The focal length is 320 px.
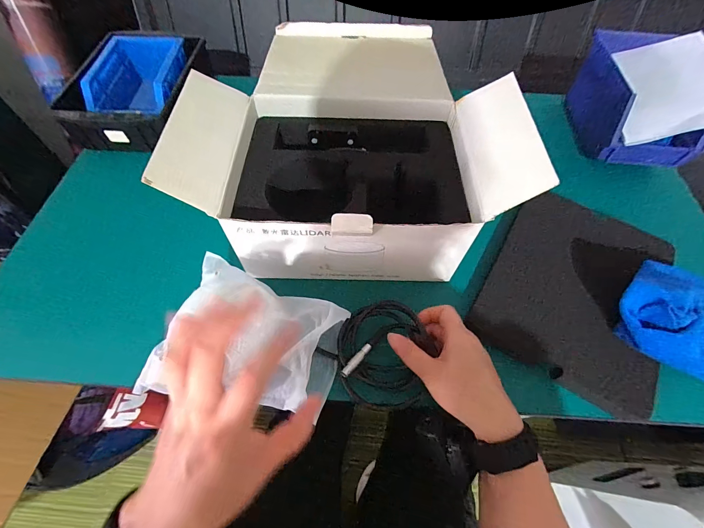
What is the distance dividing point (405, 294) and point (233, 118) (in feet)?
1.038

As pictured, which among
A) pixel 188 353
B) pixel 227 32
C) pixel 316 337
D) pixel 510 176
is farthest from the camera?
pixel 227 32

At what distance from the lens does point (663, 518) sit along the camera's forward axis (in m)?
0.553

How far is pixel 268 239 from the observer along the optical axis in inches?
13.48

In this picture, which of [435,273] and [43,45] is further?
[43,45]

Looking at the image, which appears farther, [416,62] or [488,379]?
[416,62]

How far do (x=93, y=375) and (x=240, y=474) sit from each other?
56.7cm

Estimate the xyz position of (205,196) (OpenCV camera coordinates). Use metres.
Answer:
(-0.149, -0.069, 0.325)

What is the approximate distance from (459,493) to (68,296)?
0.657 metres

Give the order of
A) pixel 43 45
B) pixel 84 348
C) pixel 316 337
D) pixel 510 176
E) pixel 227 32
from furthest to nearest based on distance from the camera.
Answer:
pixel 43 45
pixel 227 32
pixel 84 348
pixel 510 176
pixel 316 337

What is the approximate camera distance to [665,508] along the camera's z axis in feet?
1.794

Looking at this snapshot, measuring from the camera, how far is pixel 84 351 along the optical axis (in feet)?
1.914

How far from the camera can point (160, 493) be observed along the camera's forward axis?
0.670ft

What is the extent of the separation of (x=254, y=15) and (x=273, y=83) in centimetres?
54.4

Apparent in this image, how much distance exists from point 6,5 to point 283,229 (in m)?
1.375

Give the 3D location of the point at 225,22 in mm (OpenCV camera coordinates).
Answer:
(-326, -623, 825)

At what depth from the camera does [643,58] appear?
51.7cm

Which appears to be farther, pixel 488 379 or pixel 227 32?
pixel 227 32

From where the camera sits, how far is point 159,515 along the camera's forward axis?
0.657 feet

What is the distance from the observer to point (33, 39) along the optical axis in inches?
40.60

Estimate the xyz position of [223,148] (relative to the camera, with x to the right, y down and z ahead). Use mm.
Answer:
(-146, -131, 363)

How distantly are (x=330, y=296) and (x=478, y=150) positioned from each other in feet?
0.847

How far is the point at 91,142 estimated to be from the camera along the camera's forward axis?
1.723 ft
